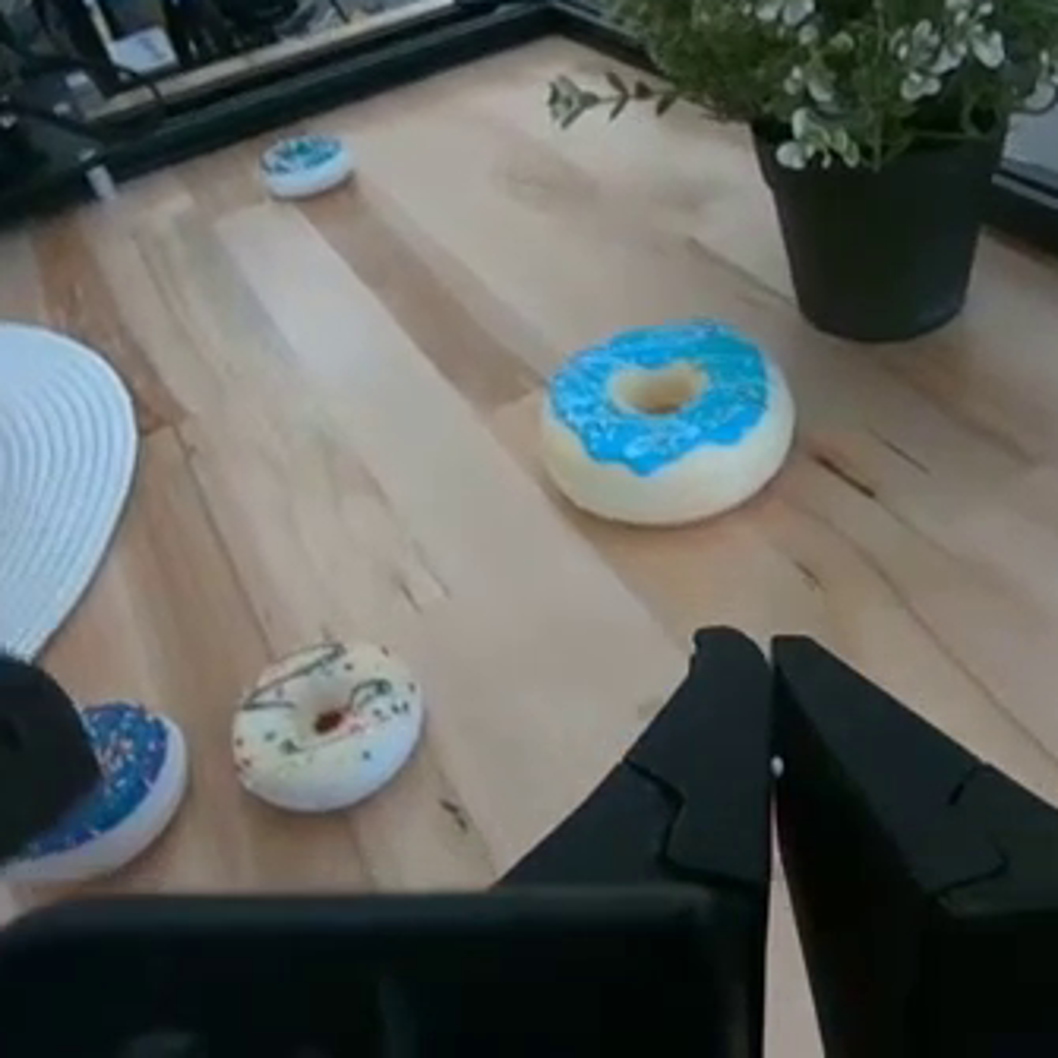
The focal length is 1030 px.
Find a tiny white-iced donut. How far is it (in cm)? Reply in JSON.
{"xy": [330, 721], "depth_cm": 26.6}
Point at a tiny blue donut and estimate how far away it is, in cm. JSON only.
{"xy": [667, 399], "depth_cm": 33.6}
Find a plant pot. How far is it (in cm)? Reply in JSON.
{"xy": [876, 222], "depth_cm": 33.9}
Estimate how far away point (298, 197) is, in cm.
55.1
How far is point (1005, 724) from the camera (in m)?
0.250
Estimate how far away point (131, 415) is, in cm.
40.7
